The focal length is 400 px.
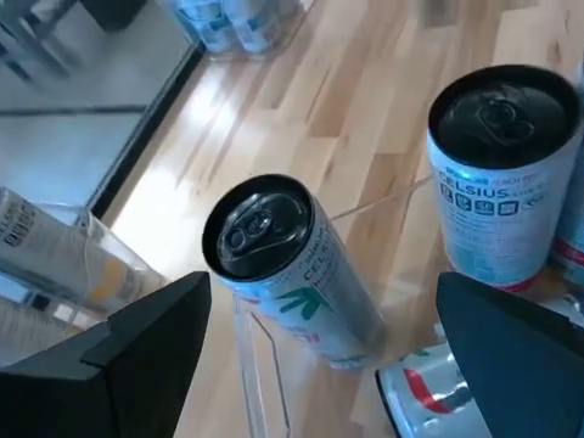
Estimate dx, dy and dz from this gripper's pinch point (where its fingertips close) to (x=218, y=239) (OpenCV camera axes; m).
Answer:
(-0.043, -0.011, 0.064)

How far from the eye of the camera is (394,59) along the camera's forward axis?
0.434 m

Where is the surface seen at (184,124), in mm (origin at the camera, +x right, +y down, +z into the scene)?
(-143, -126, 526)

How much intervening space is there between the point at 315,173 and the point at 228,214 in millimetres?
221

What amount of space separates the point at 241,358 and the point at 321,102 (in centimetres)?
28.2

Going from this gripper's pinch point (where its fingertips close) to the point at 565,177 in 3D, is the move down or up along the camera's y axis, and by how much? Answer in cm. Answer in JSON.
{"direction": "up", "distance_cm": 3.7}

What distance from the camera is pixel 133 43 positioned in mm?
2945

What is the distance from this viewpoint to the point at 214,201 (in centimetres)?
42.4

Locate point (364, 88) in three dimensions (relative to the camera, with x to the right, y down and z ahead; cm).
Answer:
(7.9, -14.2, 42.8)

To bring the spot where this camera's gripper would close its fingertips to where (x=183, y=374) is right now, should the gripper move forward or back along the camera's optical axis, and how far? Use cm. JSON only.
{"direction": "back", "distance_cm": 2.3}

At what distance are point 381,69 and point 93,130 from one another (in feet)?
8.137

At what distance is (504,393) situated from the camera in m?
0.079

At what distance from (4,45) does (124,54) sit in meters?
1.122

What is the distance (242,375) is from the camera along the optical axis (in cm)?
30.8

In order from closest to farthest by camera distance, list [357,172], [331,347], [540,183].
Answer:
[540,183], [331,347], [357,172]

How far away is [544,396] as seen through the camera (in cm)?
6.8

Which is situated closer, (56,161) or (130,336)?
(130,336)

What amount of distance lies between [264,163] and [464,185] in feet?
0.952

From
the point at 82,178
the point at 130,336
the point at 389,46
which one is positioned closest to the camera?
the point at 130,336

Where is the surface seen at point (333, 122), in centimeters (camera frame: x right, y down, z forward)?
(4.4, -10.2, 41.8)

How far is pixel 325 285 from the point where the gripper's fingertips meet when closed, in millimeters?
71

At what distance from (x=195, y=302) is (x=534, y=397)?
7.1 cm

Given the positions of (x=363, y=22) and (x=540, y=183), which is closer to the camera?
(x=540, y=183)

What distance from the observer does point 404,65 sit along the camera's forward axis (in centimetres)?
42.2

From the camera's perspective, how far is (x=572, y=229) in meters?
0.204

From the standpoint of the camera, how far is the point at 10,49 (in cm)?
317.7

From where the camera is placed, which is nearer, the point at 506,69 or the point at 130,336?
the point at 130,336
